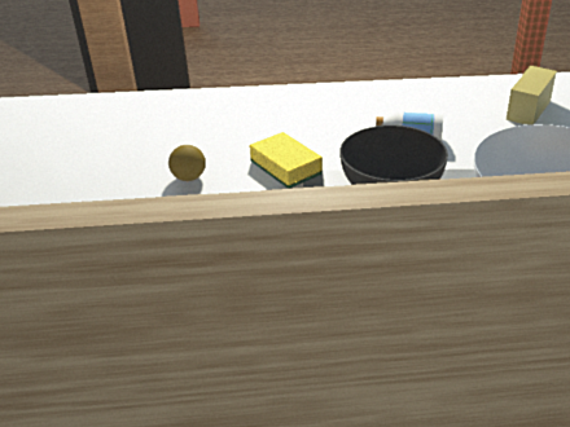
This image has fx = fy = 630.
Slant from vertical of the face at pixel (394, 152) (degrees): 33°
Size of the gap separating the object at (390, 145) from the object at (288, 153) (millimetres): 44 mm
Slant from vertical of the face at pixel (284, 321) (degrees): 0°
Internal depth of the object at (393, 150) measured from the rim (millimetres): 67 mm
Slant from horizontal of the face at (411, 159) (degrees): 52°
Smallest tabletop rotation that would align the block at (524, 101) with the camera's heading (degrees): 37°
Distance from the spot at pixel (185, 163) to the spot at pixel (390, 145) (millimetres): 310 mm
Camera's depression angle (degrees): 37°
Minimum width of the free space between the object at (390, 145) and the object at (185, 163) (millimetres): 208 mm
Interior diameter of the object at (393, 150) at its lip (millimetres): 150 mm
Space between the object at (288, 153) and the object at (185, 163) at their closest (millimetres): 72 mm
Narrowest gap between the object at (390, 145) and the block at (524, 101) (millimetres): 244 mm
